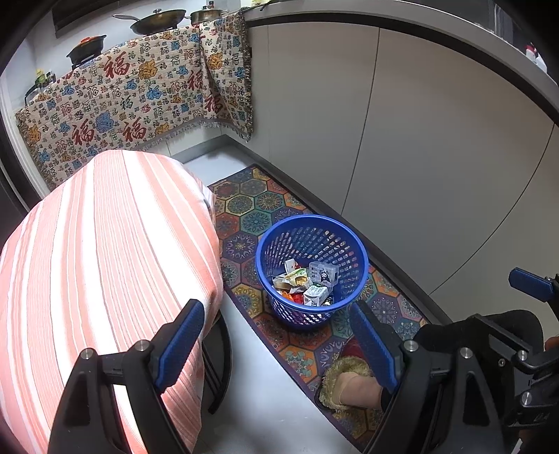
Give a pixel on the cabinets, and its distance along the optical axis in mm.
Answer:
(419,157), 361 mm

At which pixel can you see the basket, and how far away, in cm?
[312, 269], 60.1 cm

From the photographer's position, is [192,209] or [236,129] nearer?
[192,209]

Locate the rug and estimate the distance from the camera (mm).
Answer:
(252, 195), 922 mm

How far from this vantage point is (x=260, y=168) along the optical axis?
41.20 inches

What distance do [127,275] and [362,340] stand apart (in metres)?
0.221

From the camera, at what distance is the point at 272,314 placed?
1.953 ft

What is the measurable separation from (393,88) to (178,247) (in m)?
0.488

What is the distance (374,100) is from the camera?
0.367 meters

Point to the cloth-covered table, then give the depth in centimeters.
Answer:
(104,262), 19.5 centimeters

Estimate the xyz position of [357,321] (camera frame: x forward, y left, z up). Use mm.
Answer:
(96, -42, -40)

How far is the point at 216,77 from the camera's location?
2.300ft

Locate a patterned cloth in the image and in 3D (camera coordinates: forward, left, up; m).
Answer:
(132, 104), at (0.638, 0.625, 0.601)

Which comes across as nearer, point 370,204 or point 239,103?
point 370,204

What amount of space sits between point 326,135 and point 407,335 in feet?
2.202

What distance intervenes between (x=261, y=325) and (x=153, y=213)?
45.2 centimetres

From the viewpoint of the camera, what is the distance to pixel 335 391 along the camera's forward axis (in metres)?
0.383

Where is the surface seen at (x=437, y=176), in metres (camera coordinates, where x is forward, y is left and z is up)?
(0.346, -0.350, 0.139)

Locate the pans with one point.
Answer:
[157,21]

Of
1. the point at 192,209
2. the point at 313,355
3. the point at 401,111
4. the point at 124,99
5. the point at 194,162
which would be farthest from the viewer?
the point at 194,162

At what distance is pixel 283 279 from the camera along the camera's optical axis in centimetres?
56.5

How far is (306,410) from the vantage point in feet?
1.395

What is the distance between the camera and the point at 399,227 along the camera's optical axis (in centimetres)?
51.6
